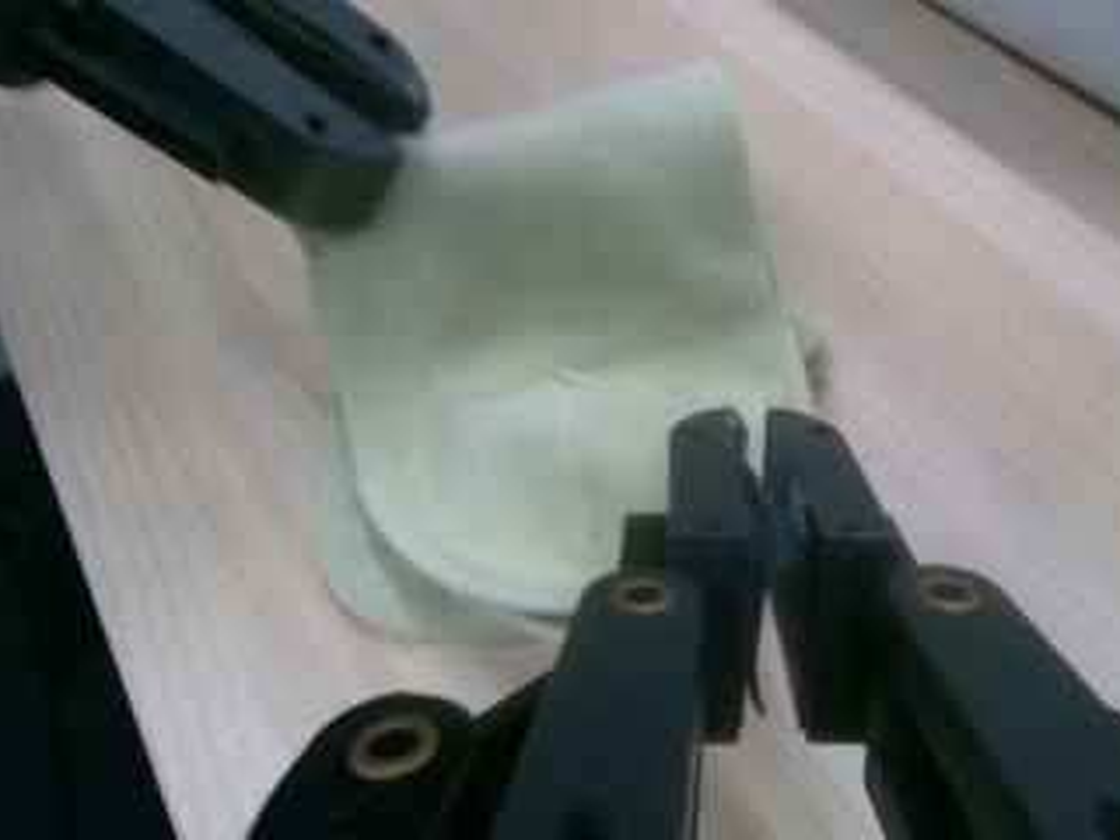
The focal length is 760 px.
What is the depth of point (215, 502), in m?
0.15
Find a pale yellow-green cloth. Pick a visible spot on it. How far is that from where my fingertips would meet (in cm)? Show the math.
Where the fingertips would meet: at (737, 464), depth: about 11.2 cm
Pale yellow-green cloth: at (551, 313), depth: about 13.2 cm
Forward = object depth - fingertip depth = 13.2 - 11.2 = 2.0 cm
Right of the fingertips: about -3.1 cm
Down from the fingertips: about -2.5 cm
Distance = sqrt(forward^2 + right^2 + down^2) = sqrt(2.0^2 + (-3.1)^2 + (-2.5)^2) = 4.5 cm
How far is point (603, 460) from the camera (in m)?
0.12
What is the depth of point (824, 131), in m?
0.19
